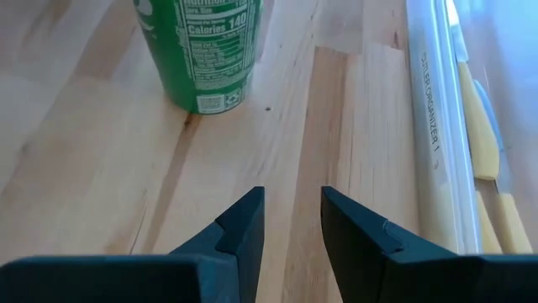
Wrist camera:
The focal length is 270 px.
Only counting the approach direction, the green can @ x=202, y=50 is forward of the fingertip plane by 4.5 centimetres.
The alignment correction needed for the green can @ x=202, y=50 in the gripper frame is 4.3 centimetres to the left and 5.5 centimetres up.
